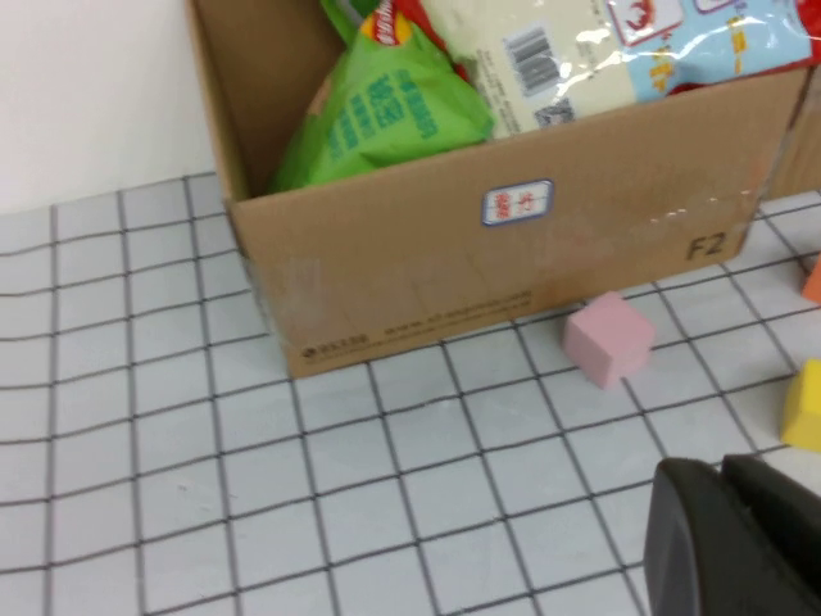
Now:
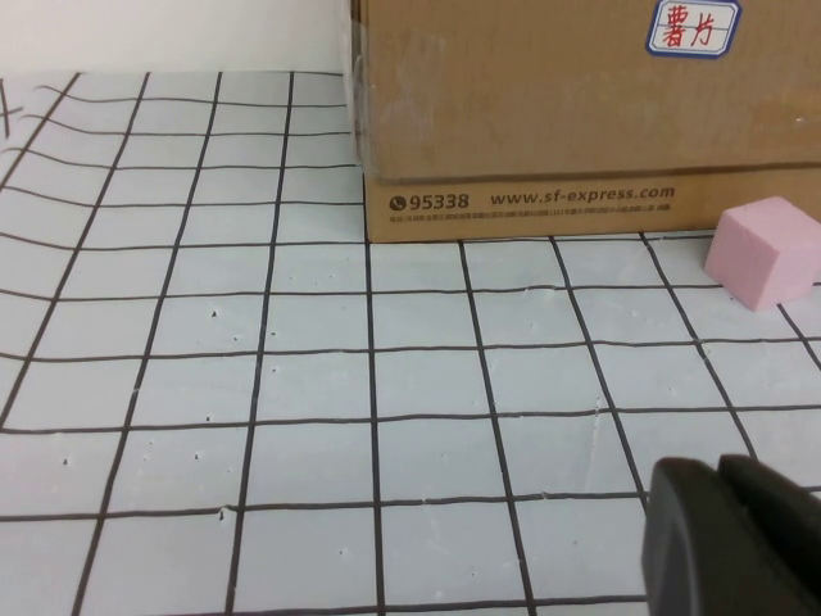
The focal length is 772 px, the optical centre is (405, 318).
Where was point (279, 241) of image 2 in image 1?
[217, 393]
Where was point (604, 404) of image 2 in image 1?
[497, 514]
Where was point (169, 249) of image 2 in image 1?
[127, 422]
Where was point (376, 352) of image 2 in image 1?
[319, 497]
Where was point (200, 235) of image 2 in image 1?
[149, 400]
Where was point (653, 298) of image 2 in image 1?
[527, 392]
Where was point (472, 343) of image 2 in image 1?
[391, 471]
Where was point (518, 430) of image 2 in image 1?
[437, 552]
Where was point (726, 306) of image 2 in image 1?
[583, 388]
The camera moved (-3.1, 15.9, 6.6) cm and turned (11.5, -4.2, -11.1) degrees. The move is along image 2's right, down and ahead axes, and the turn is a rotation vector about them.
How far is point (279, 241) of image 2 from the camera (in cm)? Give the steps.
In image 1: (217, 393)
Lens distortion: small
With the camera's turn undone = (217, 393) rotated by (-11.5, 4.2, 11.1) degrees = (244, 518)
Parallax in y = 518 − 241 = 277 px
Pixels from centre = 518 − 318 = 200 px
Depth = (focal length × move down − pixels from centre × move ahead) / parallax = (772 × 15.9 − 200 × 6.6) / 277 = (12274.8 − 1320) / 277 = 10954.8 / 277 = 39.5 cm
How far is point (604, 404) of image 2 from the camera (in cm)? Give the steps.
In image 1: (497, 514)
Lens distortion: small
With the camera's turn undone = (497, 514) rotated by (-11.5, 4.2, 11.1) degrees = (505, 714)
Parallax in y = 714 − 404 = 310 px
Pixels from centre = 714 − 318 = 396 px
Depth = (focal length × move down − pixels from centre × move ahead) / parallax = (772 × 15.9 − 396 × 6.6) / 310 = (12274.8 − 2613.6) / 310 = 9661.2 / 310 = 31.2 cm
